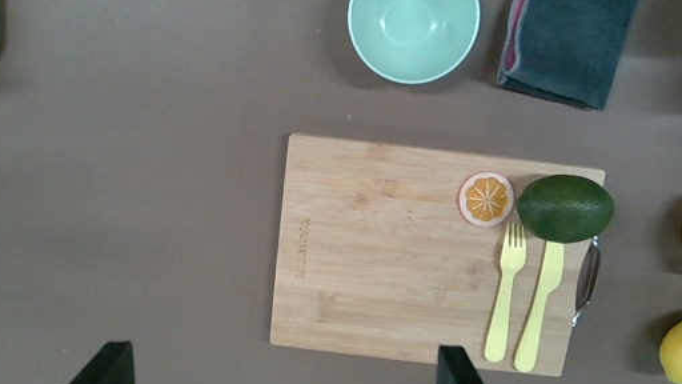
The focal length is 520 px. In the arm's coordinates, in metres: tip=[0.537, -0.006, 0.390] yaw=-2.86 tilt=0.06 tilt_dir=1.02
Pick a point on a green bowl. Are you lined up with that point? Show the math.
Green bowl: at (414, 14)
Where the gripper would land: (327, 169)
Error right in the picture ≈ 0.089 m
Error up in the picture ≈ 0.155 m
Picture right, in the arm's axes = (cos(yaw), sin(yaw)) = (cos(-2.86), sin(-2.86)) = (-0.961, -0.278)
Picture up, in the arm's axes = (-sin(yaw), cos(yaw)) = (0.278, -0.961)
Move = error right × picture right + error up × picture up = 0.089 × (-0.961, -0.278) + 0.155 × (0.278, -0.961) = (-0.042, -0.174) m
New position = tip + move = (0.537, -0.006) + (-0.042, -0.174) = (0.495, -0.180) m
Distance to move = √((-0.042)² + (-0.174)²) = 0.179 m
Lined up (within 0.02 m)? 0.179 ≥ 0.02, so no
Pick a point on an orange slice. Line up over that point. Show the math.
Orange slice: at (485, 198)
Where the gripper would land: (327, 169)
Error right in the picture ≈ 0.163 m
Error up in the picture ≈ -0.030 m
Picture right, in the arm's axes = (cos(yaw), sin(yaw)) = (cos(-2.86), sin(-2.86)) = (-0.961, -0.278)
Picture up, in the arm's axes = (-sin(yaw), cos(yaw)) = (0.278, -0.961)
Move = error right × picture right + error up × picture up = 0.163 × (-0.961, -0.278) + (-0.030) × (0.278, -0.961) = (-0.165, -0.016) m
New position = tip + move = (0.537, -0.006) + (-0.165, -0.016) = (0.372, -0.022) m
Distance to move = √((-0.165)² + (-0.016)²) = 0.166 m
Lined up to begin with (within 0.02 m)? 0.166 ≥ 0.02, so no
